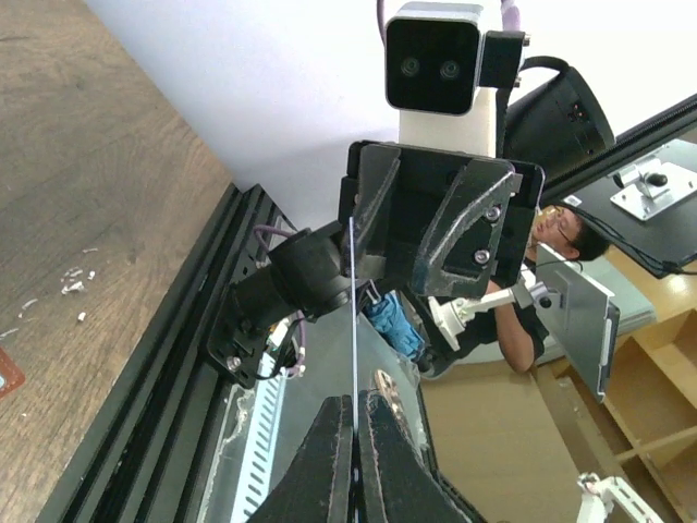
how much further is the spot at pixel (542, 265) than the spot at pixel (108, 287) from the cam
Give it in cm. Number only.
61.1
How far is the spot at pixel (174, 336) from where the picture was taken (cm)? Number only.
39.1
Depth reading at the spot at pixel (178, 250) (cm)? Number only.
45.9
Depth ordering question: the spot at pixel (670, 369) in front of the spot at pixel (56, 384) relative to the camera? Return a boolean.
false
how far is the spot at pixel (612, 112) from the spot at pixel (542, 265) in real life
Give it in cm. Number only.
36.4
Kindly provide the distance between the spot at pixel (670, 369) and the spot at pixel (178, 250). Give it in cm. Number only.
364.1
Camera-to-spot at pixel (612, 112) range (cm)? Number only.
70.1
What's the distance between the spot at pixel (56, 384) and the spot at pixel (174, 336) (cm)? Number only.
12.1
